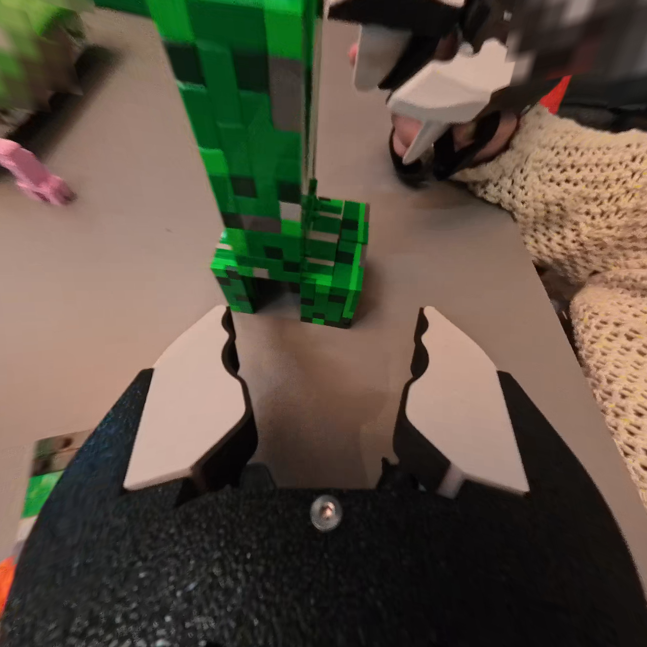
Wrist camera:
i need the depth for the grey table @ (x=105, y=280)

0.188 meters

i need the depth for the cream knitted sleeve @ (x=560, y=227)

0.252 meters

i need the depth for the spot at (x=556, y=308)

0.258 meters

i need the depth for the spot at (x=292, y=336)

0.181 meters

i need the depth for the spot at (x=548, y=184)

0.229 meters

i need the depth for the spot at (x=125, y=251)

0.199 meters

